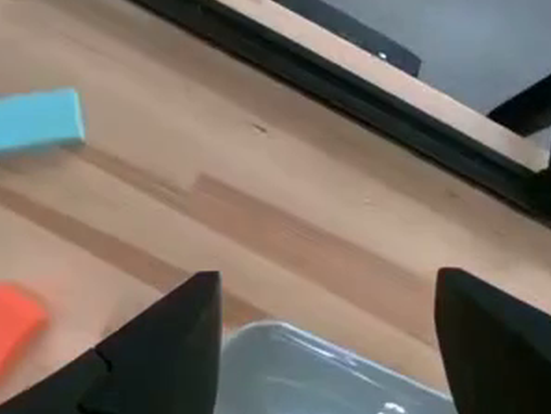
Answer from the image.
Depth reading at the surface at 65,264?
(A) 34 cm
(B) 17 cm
(A)

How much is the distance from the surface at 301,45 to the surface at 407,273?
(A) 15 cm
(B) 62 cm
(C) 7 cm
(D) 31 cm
(A)

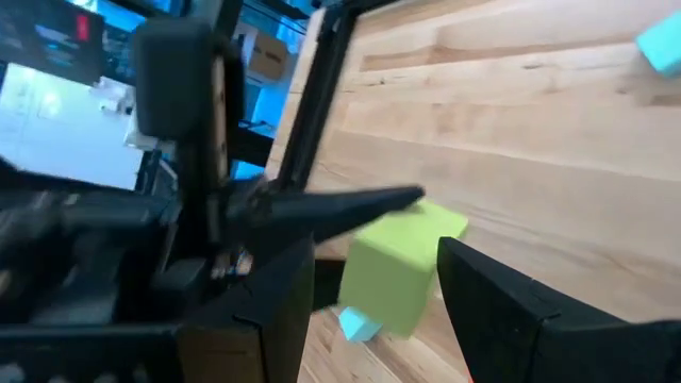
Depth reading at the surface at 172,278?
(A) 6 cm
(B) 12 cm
(B)

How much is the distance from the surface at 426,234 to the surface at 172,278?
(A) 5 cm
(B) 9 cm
(B)

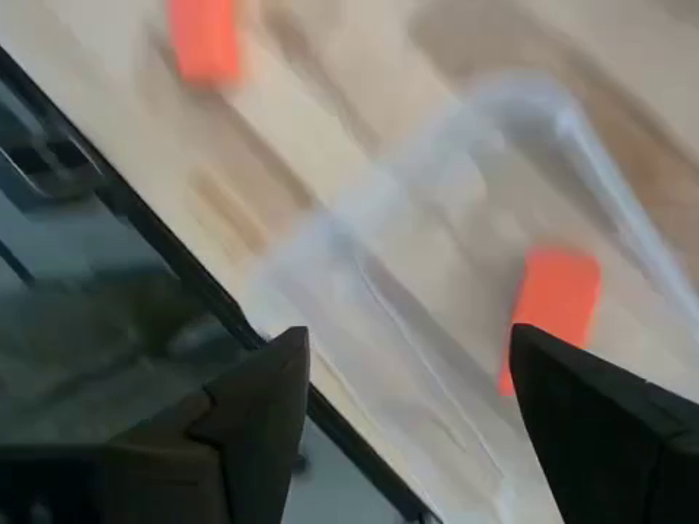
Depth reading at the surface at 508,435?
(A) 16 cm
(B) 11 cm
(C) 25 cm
(C)

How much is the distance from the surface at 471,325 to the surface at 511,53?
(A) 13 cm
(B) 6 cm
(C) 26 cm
(A)

